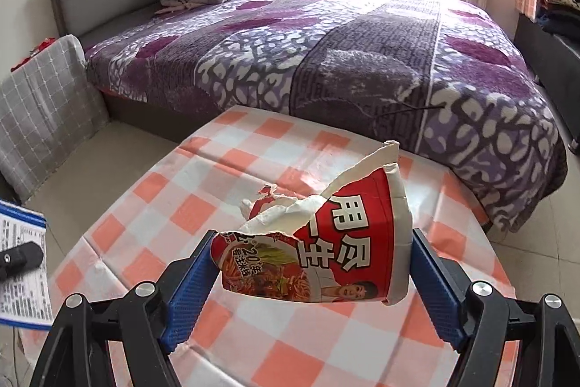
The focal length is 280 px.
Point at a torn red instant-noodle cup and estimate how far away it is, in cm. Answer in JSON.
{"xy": [336, 245], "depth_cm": 10.2}
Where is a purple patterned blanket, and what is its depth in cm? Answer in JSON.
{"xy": [430, 76], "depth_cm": 45.6}
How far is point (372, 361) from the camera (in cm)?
21.6
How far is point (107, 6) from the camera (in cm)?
107.3
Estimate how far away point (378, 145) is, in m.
0.46
